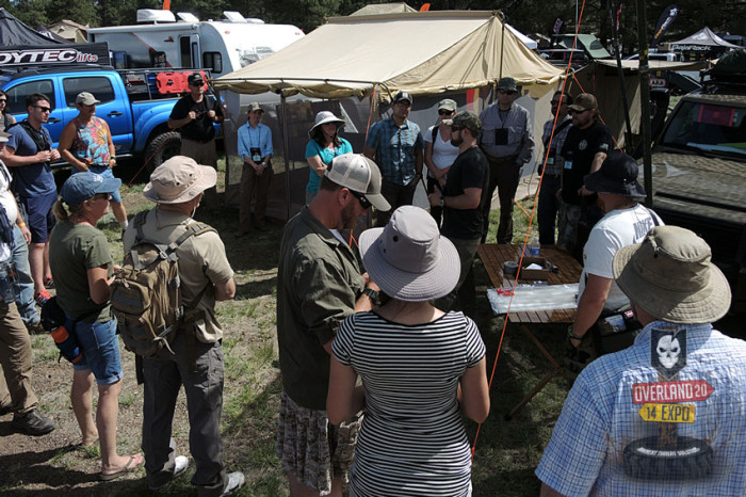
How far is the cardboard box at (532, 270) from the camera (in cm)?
430.1
